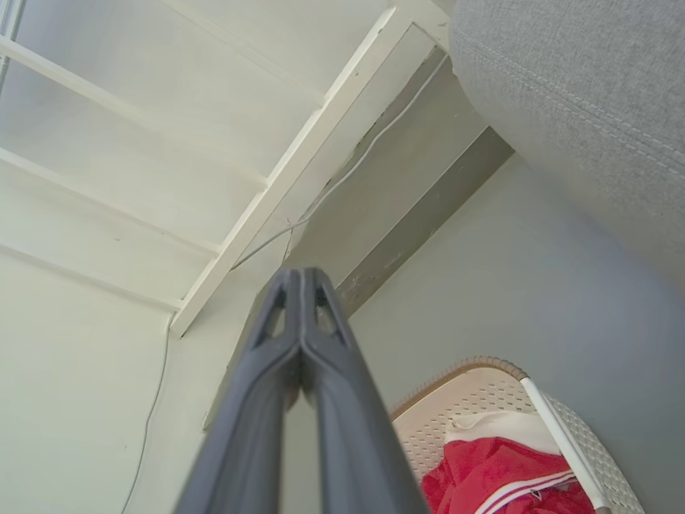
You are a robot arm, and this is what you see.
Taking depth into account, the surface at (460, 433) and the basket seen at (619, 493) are 7 in apart.
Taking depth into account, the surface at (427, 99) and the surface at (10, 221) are 34 in apart.
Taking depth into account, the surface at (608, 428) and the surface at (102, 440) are 39 in apart.
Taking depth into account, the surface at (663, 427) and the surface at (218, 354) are 36 in apart.
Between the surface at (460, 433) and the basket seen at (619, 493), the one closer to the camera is the basket seen at (619, 493).
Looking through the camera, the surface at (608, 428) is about 18 in away.
